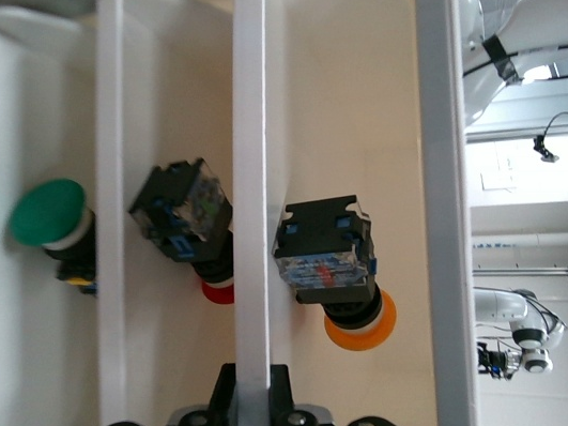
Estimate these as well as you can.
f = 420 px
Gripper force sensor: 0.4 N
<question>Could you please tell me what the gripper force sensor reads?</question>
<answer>It reads 0.4 N.</answer>
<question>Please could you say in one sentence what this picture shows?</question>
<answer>It shows three push-button-like parts with colored caps lying in separate sections of a pale container, with a black gripper at the bottom edge and white robot arms on the right.</answer>
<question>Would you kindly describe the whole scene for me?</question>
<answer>A pale container with dividers holds three push-button-like parts with black bodies, one capped in green, one in red and one in orange. Black gripper fingers are visible at the bottom edge, around one of the dividers. On the right, beyond the container, there are white robot arms and a pale background.</answer>
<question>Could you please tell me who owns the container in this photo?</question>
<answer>Sorry, I can't tell from the photo.</answer>
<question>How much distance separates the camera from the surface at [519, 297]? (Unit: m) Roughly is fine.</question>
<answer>1.43 meters</answer>
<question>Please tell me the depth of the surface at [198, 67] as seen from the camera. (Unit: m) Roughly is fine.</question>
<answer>0.23 meters</answer>
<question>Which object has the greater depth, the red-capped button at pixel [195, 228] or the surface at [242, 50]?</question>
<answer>The red-capped button at pixel [195, 228]</answer>
